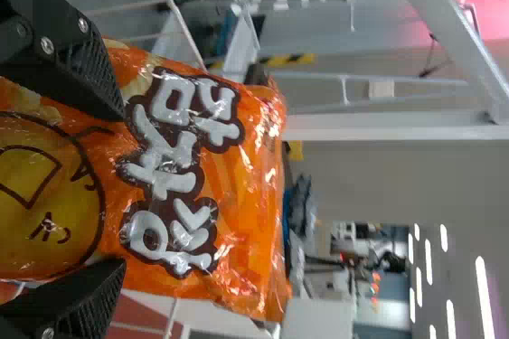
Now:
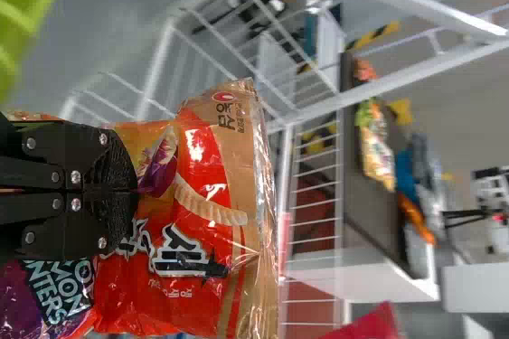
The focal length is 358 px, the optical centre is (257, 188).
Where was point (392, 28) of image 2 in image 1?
[307, 60]
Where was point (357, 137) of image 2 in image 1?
hidden
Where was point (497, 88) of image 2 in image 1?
[385, 153]
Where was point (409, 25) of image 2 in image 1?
[323, 63]
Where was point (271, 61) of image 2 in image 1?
[174, 45]
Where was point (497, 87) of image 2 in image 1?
[385, 152]
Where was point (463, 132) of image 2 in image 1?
[344, 184]
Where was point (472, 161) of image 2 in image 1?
[343, 213]
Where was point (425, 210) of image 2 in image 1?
[292, 259]
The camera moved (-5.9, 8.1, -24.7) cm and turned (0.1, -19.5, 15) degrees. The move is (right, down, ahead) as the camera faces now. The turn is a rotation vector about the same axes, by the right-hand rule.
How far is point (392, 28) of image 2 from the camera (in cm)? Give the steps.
Match in image 1: (307, 60)
Lens distortion: small
Corrected for the turn = (307, 60) rotated by (-0.1, 19.5, -15) degrees = (401, 22)
Disparity in x = 401 - 392 = 9 px, too small to triangulate
Depth by eye: about 213.4 cm
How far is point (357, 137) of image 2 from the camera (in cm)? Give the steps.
Match in image 1: hidden, so can't triangulate
Depth by eye: about 128.6 cm
